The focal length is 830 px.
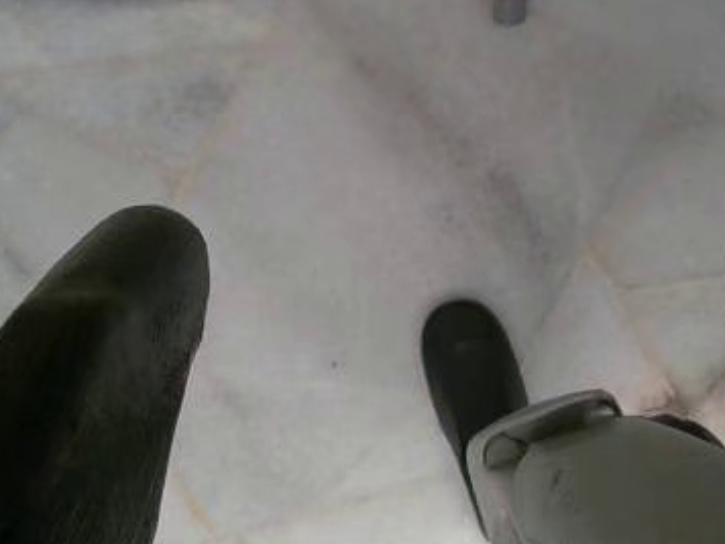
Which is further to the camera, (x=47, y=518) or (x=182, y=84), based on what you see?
(x=182, y=84)

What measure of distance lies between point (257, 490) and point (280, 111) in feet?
0.926

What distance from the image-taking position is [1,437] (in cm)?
6.5

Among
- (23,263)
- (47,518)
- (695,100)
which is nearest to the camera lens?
(47,518)

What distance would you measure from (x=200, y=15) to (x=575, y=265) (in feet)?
1.099

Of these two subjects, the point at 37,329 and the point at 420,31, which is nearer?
the point at 37,329

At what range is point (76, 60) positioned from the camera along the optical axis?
635 mm

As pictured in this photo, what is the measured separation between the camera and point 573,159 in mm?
599

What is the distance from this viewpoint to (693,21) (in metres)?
0.585

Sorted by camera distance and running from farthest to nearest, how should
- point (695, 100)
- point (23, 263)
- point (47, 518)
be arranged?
point (23, 263)
point (695, 100)
point (47, 518)

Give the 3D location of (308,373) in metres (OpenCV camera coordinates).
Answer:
(-0.039, 0.075, 0.629)

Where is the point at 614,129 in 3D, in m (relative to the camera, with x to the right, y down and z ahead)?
(0.185, -0.104, 0.595)

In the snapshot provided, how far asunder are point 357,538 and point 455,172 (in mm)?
280

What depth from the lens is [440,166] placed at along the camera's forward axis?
1.997 feet

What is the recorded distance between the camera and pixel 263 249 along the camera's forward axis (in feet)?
2.058

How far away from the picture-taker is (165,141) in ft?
2.068

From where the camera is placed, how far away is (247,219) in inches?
24.70

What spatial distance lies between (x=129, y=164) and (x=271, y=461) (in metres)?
0.247

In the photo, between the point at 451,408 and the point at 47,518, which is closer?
the point at 47,518

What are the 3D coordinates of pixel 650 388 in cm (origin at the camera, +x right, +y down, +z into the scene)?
(21.0, 8.5, 60.0)

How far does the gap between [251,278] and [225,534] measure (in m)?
0.193

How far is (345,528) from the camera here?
0.632 metres

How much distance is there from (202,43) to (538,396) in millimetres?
361
